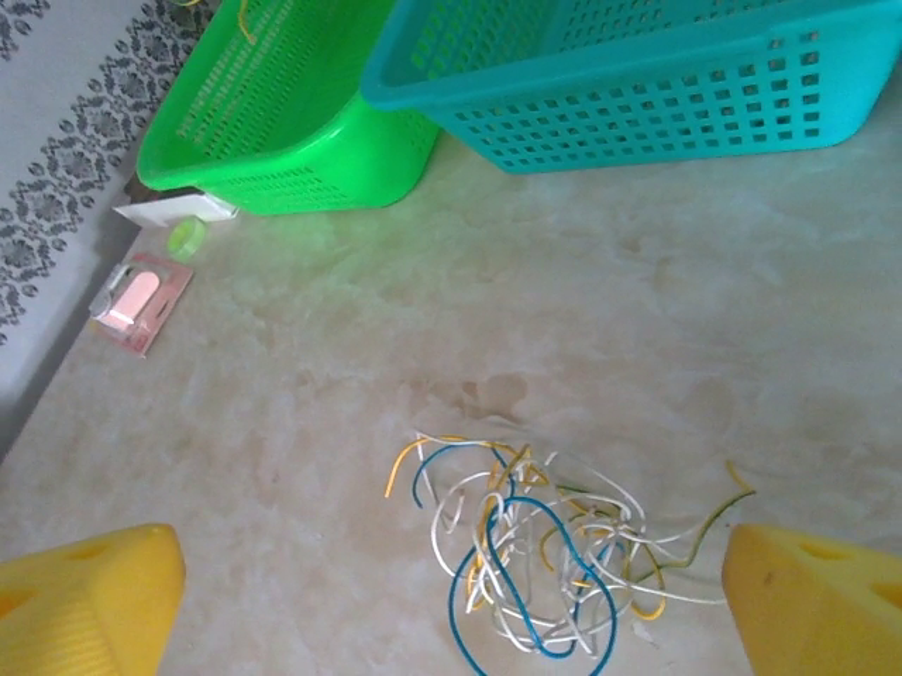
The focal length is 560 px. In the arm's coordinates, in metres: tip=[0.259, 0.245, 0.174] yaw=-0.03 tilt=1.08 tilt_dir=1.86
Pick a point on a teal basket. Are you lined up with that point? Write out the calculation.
Teal basket: at (550, 85)
Going straight down, the gripper lands at: (663, 620)
Offset right in the image ≈ 0.015 m, after correcting for the viewing angle (in raw pixels, the point is left of the landing spot)
Offset up in the image ≈ 0.195 m
Image right, in the arm's axes = (cos(yaw), sin(yaw)) = (cos(-0.03), sin(-0.03)) = (1.000, -0.030)
Image up, in the arm's axes = (-sin(yaw), cos(yaw)) = (0.030, 1.000)
Move = offset right * image right + offset up * image up = 0.015 * (1.000, -0.030) + 0.195 * (0.030, 1.000) = (0.021, 0.195) m
Goal = tip + move = (0.259, 0.245) + (0.021, 0.195) = (0.280, 0.440) m
Length of the move = sqrt(0.021^2 + 0.195^2) = 0.196 m
Lined up (within 0.02 m)? 0.196 >= 0.02, so no
